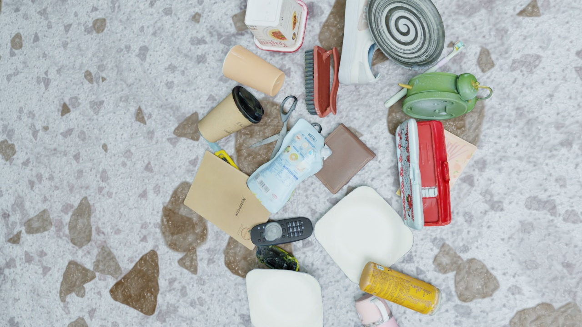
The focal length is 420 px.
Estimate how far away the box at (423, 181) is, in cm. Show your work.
Opposite edges: (412, 118), (421, 228)
Actual size parallel to the image plane ≈ 20.3 cm
Apparent size = sqrt((421 - 412)^2 + (228 - 118)^2) = 110 px
Depth = focal length * actual size / apparent size = 420 * 20.3 / 110 = 77.5 cm
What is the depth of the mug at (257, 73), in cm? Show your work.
Opposite edges: (225, 57), (282, 85)
Actual size parallel to the image plane ≈ 14.0 cm
Apparent size = sqrt((282 - 225)^2 + (85 - 57)^2) = 64 px
Depth = focal length * actual size / apparent size = 420 * 14.0 / 64 = 91.9 cm
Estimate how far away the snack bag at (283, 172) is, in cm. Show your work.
Opposite edges: (321, 128), (259, 200)
Actual size parallel to the image plane ≈ 20.1 cm
Apparent size = sqrt((321 - 259)^2 + (200 - 128)^2) = 95 px
Depth = focal length * actual size / apparent size = 420 * 20.1 / 95 = 88.9 cm
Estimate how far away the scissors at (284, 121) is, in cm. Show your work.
Opposite edges: (291, 95), (253, 147)
Actual size parallel to the image plane ≈ 14.3 cm
Apparent size = sqrt((291 - 253)^2 + (147 - 95)^2) = 64 px
Depth = focal length * actual size / apparent size = 420 * 14.3 / 64 = 93.8 cm
